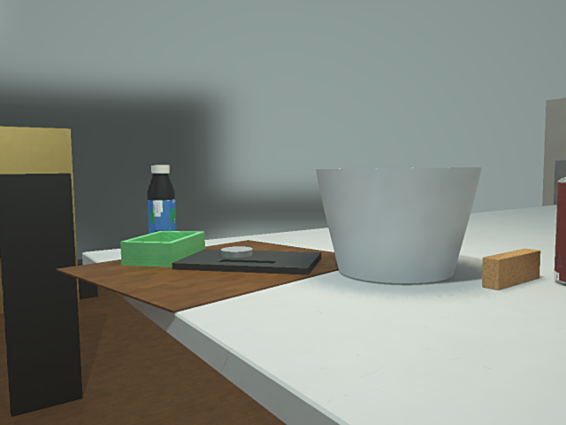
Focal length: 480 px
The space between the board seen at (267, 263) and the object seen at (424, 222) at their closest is 3.1 centimeters.
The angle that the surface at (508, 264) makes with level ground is 90°.
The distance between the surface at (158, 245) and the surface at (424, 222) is 35.9 centimeters.
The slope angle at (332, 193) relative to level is 78°.
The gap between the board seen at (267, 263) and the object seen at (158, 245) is 0.7 centimeters.
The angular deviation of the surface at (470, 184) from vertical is 12°.
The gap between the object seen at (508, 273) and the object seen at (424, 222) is 3.5 centimeters.
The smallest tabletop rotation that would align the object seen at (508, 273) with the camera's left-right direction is 36°.
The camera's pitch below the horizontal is 5°.
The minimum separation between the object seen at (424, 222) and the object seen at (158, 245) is 21.4 centimeters.
